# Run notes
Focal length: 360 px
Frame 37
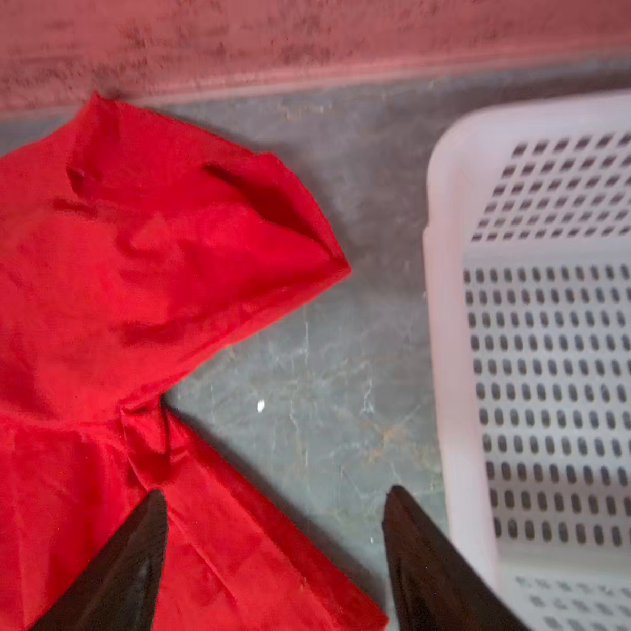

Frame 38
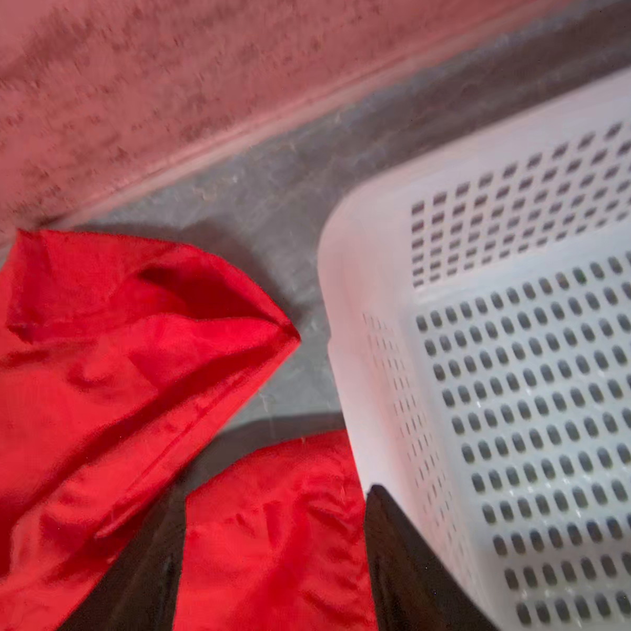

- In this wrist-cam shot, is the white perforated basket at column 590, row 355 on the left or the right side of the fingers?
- right
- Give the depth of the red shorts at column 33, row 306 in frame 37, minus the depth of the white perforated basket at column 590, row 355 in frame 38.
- 8.9 cm
